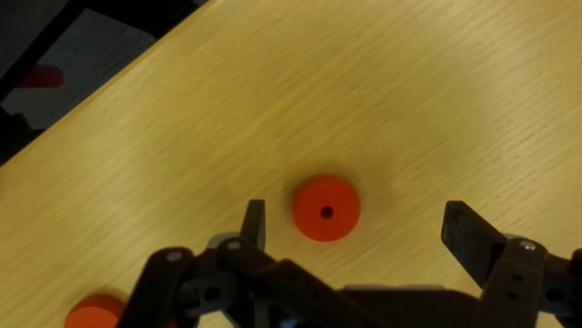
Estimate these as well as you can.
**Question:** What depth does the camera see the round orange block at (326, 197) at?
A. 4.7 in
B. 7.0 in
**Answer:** B

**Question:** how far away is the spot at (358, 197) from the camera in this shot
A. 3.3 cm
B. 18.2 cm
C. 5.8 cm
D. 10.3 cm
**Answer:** B

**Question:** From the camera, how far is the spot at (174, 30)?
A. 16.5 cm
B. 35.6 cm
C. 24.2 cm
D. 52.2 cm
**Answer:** A

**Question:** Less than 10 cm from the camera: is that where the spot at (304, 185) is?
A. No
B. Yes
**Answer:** A

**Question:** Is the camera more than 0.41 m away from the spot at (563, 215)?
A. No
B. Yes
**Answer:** A

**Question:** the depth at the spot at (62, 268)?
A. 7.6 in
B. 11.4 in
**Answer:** A

